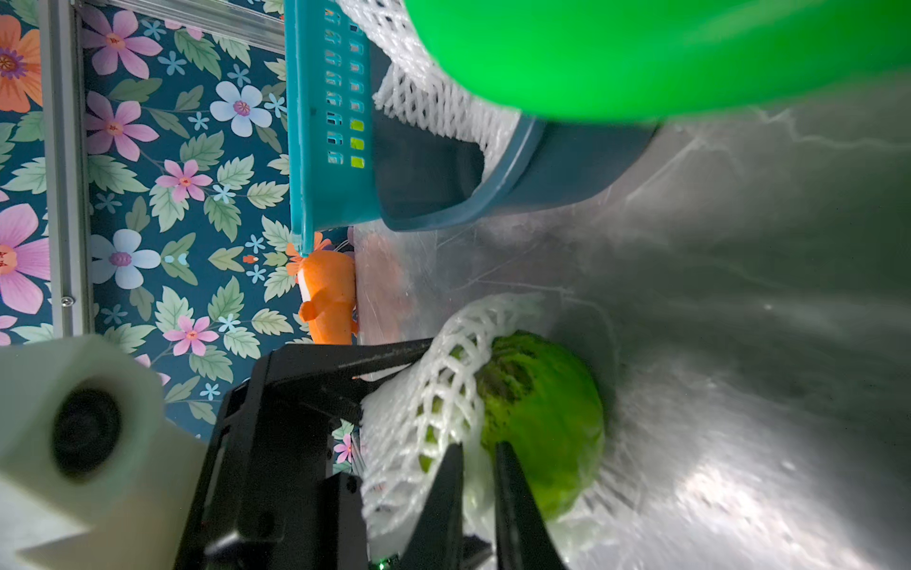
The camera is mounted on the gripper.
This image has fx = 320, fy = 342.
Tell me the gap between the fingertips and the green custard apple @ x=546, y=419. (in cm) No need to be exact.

3 centimeters

